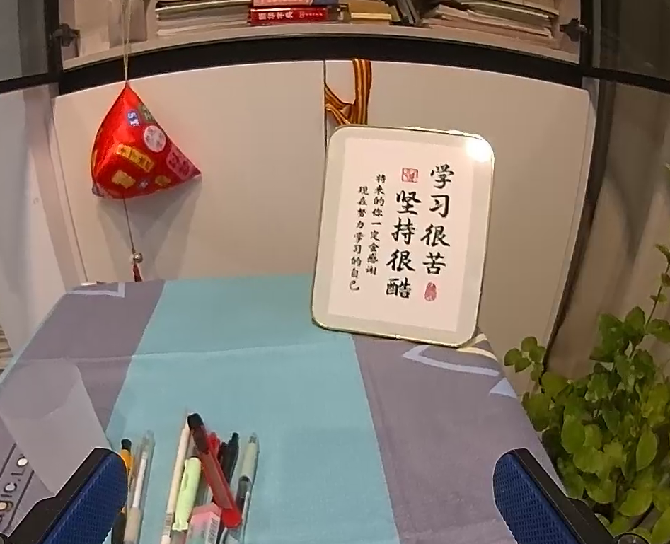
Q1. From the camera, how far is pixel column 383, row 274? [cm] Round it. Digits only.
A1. 49

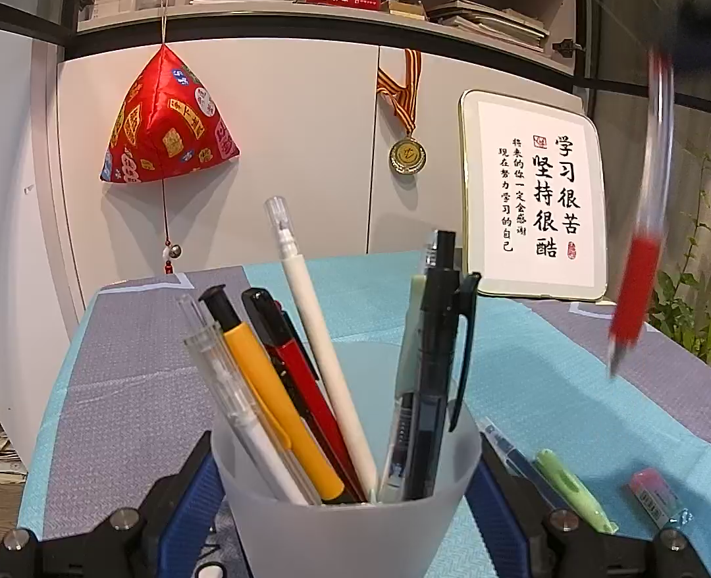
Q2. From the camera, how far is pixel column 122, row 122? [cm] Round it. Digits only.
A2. 42

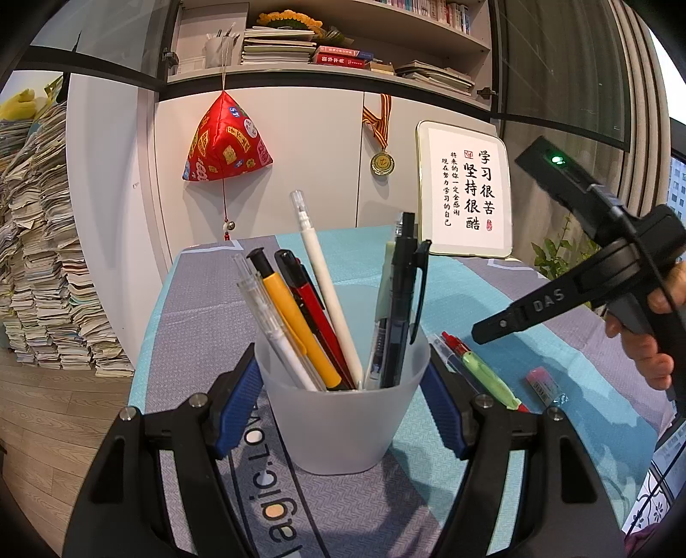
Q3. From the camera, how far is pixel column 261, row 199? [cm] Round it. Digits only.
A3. 60

